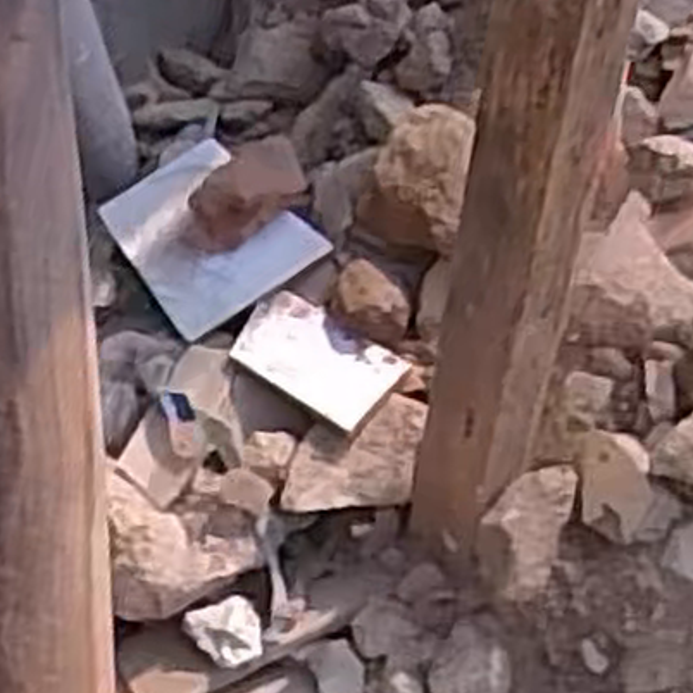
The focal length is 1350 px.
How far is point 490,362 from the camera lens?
0.756 metres

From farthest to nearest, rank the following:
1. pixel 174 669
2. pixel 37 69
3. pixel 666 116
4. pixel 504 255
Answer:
pixel 666 116
pixel 174 669
pixel 504 255
pixel 37 69

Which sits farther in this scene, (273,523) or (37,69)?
(273,523)

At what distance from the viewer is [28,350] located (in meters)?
0.367

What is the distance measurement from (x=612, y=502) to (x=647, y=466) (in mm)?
34

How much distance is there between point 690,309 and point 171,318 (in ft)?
1.303

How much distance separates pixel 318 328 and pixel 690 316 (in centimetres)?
27.8

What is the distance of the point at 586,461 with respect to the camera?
2.746 feet

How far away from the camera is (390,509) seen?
932mm

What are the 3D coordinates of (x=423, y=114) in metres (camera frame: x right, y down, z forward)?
(0.058, -0.175, 1.010)

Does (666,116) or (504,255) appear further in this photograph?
(666,116)

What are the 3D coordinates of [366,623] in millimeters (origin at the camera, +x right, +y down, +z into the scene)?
(13, 187, 912)

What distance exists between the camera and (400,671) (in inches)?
34.64

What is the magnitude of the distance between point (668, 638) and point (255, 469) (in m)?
0.291

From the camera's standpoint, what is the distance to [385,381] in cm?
94.2

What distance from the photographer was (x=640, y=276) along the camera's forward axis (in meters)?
0.874

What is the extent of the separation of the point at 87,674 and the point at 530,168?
0.367 metres

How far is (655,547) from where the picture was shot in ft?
2.622

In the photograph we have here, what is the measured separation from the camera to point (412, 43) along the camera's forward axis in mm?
1103

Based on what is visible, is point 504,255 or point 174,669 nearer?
point 504,255

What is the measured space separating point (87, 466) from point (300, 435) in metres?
0.559

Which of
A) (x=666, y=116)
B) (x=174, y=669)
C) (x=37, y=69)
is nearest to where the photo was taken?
(x=37, y=69)

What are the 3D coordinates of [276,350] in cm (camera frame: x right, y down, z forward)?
(-5.1, 0.3, 97.7)
